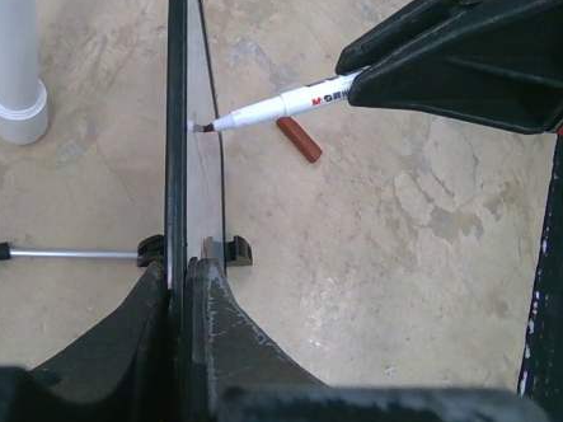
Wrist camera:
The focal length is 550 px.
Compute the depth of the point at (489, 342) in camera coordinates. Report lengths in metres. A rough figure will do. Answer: 0.42 metres
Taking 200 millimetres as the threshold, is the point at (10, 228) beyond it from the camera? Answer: Yes
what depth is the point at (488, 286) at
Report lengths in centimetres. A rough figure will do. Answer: 43 centimetres
